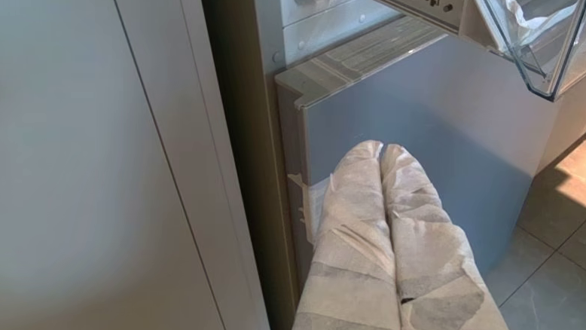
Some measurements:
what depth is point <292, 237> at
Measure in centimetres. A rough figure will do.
59 centimetres
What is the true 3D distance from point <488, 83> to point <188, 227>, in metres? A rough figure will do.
0.42 metres
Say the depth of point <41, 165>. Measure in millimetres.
377 millimetres
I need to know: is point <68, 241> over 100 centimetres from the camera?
No
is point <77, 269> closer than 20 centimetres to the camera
No
